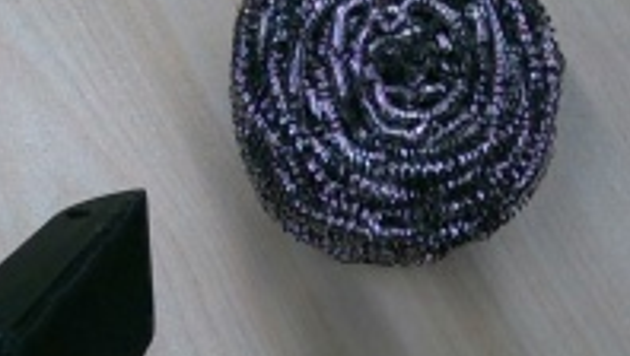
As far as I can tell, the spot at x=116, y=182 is 149 millimetres from the camera.
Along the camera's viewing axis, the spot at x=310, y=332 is 143 millimetres out.
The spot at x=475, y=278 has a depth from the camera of 143 millimetres.
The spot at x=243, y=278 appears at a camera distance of 145 millimetres.
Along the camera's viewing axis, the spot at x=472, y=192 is 109 millimetres out.
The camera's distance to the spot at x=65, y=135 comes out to 151 millimetres.
